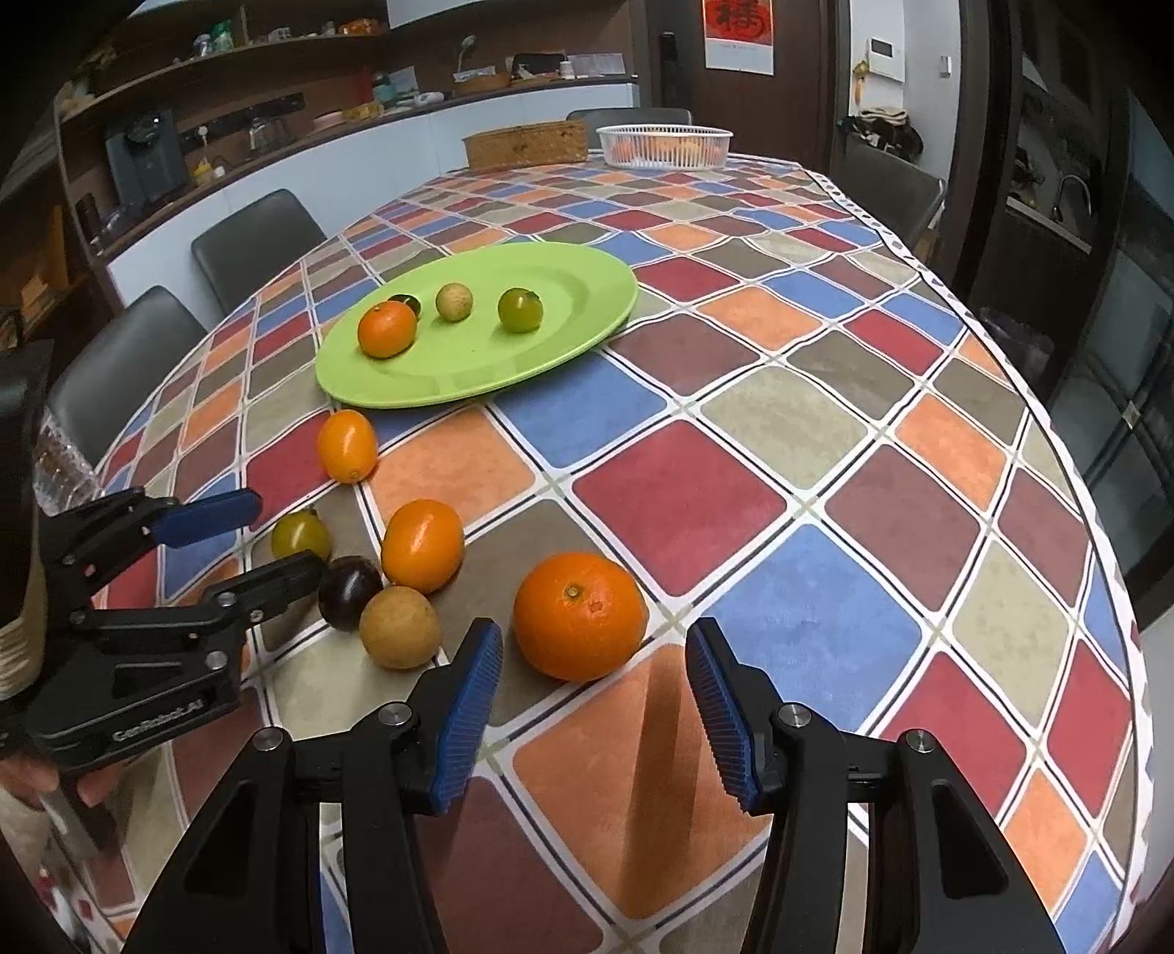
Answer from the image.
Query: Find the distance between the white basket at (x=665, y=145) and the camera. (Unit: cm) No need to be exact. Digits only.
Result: 59
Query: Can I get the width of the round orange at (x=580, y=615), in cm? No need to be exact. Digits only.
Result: 4
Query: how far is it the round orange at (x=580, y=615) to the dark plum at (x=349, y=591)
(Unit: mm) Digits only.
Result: 86
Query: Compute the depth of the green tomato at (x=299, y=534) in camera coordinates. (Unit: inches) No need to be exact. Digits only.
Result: 6
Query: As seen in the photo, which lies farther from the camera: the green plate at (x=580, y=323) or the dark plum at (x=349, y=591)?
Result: green plate
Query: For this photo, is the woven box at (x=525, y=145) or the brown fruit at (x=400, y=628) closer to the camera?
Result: brown fruit
